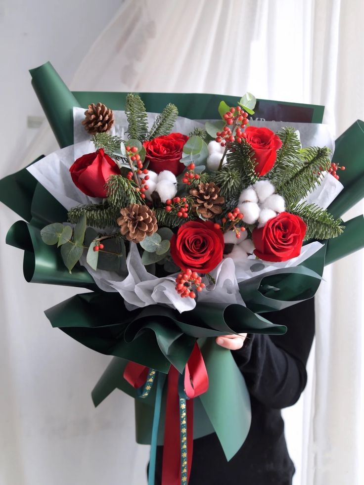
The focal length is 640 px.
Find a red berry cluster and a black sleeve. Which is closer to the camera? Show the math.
Red berry cluster: pixel (140, 170), depth ≈ 80.1 cm
Black sleeve: pixel (279, 357), depth ≈ 105.9 cm
Depths: 80.1 < 105.9
Closer to the camera: red berry cluster
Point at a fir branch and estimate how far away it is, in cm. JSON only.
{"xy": [302, 174], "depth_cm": 81.2}
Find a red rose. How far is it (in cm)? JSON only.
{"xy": [197, 246], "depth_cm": 78.8}
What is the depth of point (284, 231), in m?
0.785
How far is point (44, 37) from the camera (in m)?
1.354
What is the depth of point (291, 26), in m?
1.120
